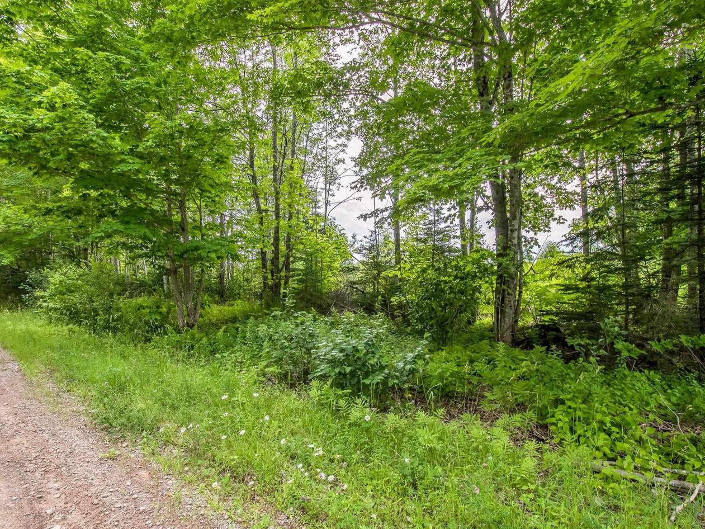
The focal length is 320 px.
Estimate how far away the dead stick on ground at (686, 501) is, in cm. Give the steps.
Edge pixels: (703, 484), (668, 521)
Real span ~ 38.2 cm
Span in the image = sqrt((703 - 668)**2 + (521 - 484)**2) = 51 px
Distance from the camera = focal length * real span / span in the image = 320 * 38.2 / 51 = 239.7 cm
